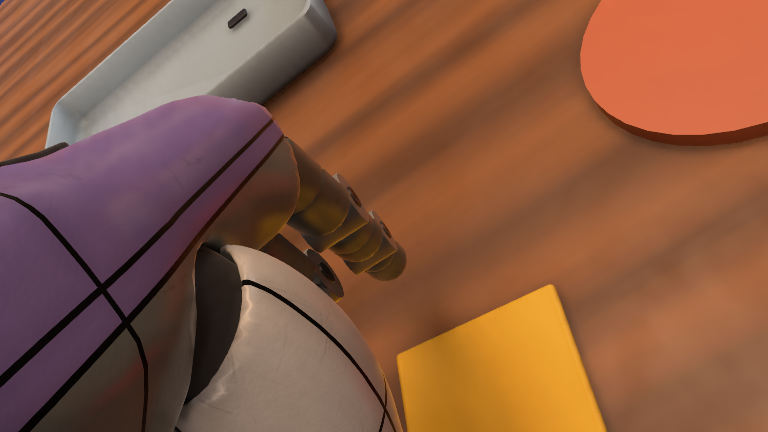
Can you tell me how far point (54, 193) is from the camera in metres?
0.074

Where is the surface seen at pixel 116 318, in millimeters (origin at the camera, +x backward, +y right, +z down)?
(-69, -27, 10)

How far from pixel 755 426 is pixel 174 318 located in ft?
0.491

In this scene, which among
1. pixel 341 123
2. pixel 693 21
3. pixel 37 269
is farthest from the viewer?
pixel 341 123

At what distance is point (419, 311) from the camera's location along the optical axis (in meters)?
0.244

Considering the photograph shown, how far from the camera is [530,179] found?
0.809 feet

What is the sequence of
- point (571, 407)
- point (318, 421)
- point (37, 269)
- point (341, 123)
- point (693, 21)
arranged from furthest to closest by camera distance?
point (341, 123) > point (693, 21) > point (571, 407) > point (318, 421) > point (37, 269)

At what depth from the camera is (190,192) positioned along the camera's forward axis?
0.308 ft

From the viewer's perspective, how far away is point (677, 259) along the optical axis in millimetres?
199

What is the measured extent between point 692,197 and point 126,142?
0.556 ft

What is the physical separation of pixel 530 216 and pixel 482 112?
6.0 cm

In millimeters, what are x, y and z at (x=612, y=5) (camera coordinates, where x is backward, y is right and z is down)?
(-260, 86, -80)

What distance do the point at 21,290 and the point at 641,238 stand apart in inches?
7.24

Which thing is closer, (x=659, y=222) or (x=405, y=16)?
(x=659, y=222)

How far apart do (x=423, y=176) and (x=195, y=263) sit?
0.196m

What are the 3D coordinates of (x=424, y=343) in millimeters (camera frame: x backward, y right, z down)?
(-231, 14, 43)

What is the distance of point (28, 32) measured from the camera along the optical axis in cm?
79.4

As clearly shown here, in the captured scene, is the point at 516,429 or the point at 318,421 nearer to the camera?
the point at 318,421

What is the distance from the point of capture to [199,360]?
3.36 inches

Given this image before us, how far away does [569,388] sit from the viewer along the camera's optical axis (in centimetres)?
19.4

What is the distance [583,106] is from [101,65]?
0.379 meters

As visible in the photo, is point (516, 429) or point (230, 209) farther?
point (516, 429)

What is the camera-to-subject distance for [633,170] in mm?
224
